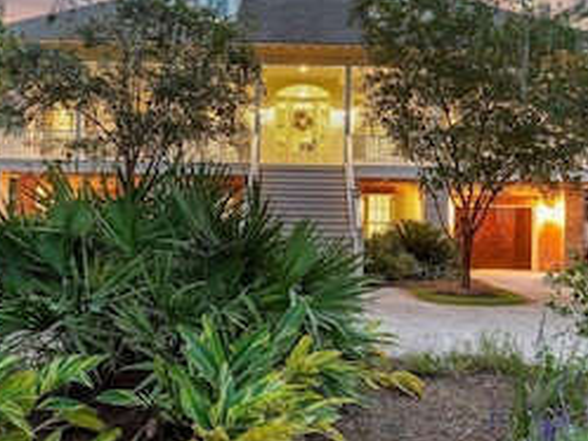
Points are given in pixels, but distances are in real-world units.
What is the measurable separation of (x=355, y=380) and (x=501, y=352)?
5.75 feet

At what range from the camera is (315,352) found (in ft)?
9.70

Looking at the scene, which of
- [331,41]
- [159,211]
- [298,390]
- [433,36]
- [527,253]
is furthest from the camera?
[527,253]

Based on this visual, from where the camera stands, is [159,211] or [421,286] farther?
[421,286]

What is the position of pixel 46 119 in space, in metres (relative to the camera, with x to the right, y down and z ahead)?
(-4.96, -2.04, 13.05)

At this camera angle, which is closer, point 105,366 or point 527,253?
point 105,366

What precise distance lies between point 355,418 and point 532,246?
16.3 meters

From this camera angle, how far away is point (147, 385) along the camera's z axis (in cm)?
296

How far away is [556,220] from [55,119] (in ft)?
42.4

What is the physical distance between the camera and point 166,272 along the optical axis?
9.91ft

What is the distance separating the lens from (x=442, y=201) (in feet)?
53.6

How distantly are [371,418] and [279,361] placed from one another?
1.86ft

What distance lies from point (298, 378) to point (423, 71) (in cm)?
936

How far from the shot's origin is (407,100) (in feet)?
37.9

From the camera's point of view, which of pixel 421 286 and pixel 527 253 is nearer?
pixel 421 286

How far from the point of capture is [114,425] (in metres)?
2.94

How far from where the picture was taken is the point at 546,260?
17.5 m

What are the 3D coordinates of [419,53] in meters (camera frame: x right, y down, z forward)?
(2.16, -2.88, 11.06)

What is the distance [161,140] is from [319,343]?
9.30 m

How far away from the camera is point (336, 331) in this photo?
3374mm

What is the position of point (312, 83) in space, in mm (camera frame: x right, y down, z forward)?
(551, -3911, 18419)

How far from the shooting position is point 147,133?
39.3 ft

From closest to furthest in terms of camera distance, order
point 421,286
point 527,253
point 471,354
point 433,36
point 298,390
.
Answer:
point 298,390 < point 471,354 < point 433,36 < point 421,286 < point 527,253
